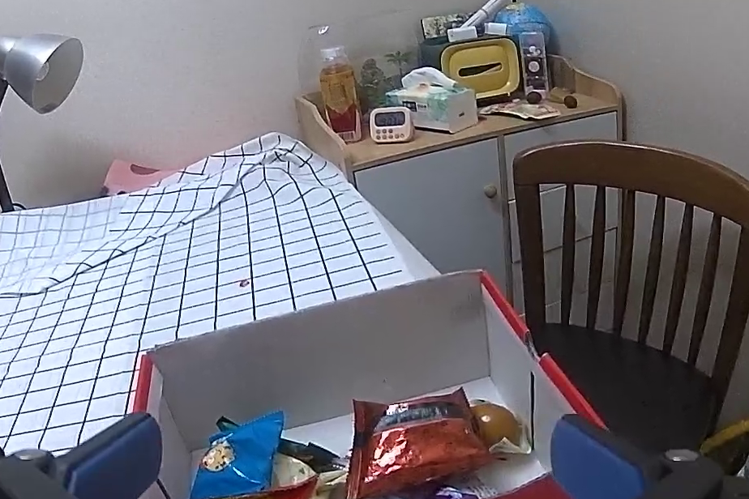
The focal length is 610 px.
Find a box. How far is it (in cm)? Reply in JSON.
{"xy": [436, 108], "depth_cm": 108.1}
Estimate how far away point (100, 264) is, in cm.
90.7
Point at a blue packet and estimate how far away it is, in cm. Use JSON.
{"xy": [238, 460], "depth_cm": 38.4}
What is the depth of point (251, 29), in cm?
119.0
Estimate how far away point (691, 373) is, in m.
0.903
